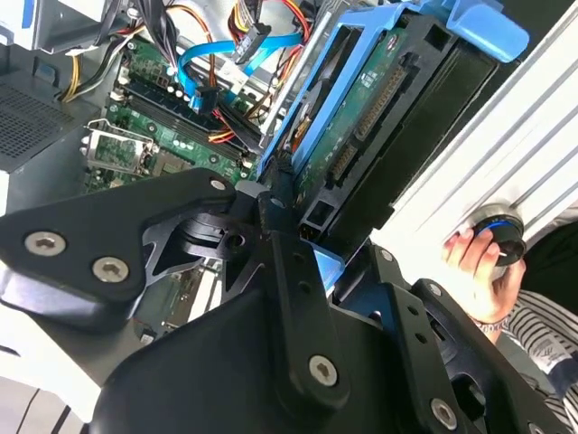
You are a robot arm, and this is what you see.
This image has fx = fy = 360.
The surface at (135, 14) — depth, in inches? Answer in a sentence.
Relative to the camera, the surface at (135, 14) sits at a depth of 12.0 in.
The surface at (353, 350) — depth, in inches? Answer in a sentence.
Relative to the camera, the surface at (353, 350) sits at a depth of 3.1 in.
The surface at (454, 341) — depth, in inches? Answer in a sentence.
Relative to the camera, the surface at (454, 341) sits at a depth of 4.0 in.
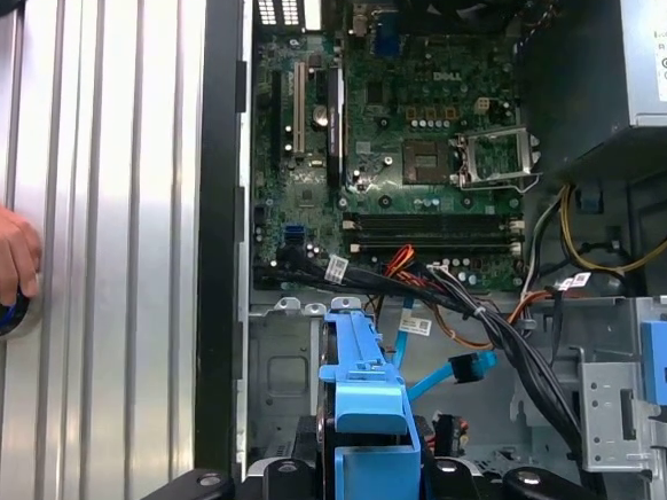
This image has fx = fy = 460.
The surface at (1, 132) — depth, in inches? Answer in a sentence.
Relative to the camera, the surface at (1, 132) sits at a depth of 17.2 in.
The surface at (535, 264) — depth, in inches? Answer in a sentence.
Relative to the camera, the surface at (535, 264) sits at a depth of 16.1 in.
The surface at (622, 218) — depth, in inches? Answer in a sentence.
Relative to the camera, the surface at (622, 218) sits at a depth of 16.8 in.
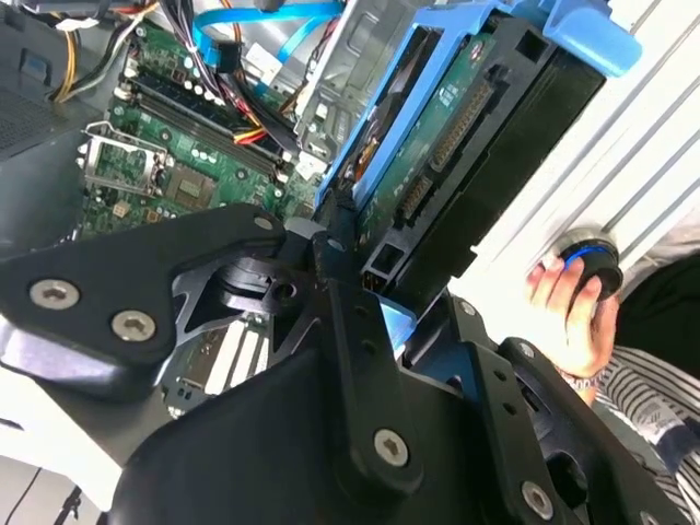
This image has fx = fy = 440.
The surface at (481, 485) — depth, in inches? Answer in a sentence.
Relative to the camera, the surface at (481, 485) sits at a depth of 2.8 in.
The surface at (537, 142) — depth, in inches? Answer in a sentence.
Relative to the camera, the surface at (537, 142) sits at a depth of 3.9 in.
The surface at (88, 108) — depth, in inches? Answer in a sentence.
Relative to the camera, the surface at (88, 108) sits at a depth of 15.1 in.
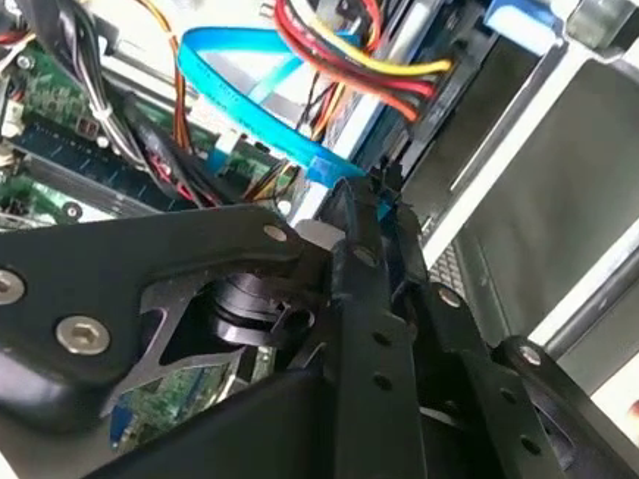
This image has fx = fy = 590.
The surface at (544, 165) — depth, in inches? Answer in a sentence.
Relative to the camera, the surface at (544, 165) sits at a depth of 10.5 in.
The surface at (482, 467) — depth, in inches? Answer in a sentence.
Relative to the camera, the surface at (482, 467) sits at a depth of 3.2 in.
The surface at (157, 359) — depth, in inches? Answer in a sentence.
Relative to the camera, the surface at (157, 359) sits at a depth of 3.8 in.
